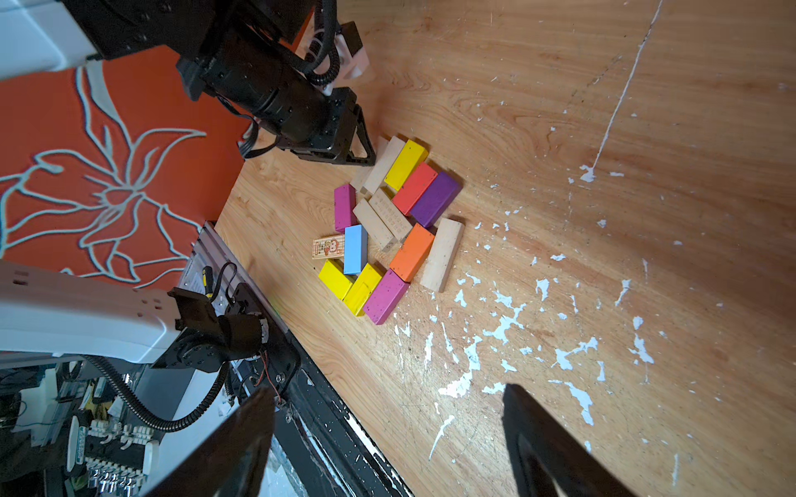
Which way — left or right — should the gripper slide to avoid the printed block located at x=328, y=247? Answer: right
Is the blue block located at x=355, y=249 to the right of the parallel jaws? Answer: no
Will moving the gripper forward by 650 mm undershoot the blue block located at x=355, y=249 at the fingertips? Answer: no
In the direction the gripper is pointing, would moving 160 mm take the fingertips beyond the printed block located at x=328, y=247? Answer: no
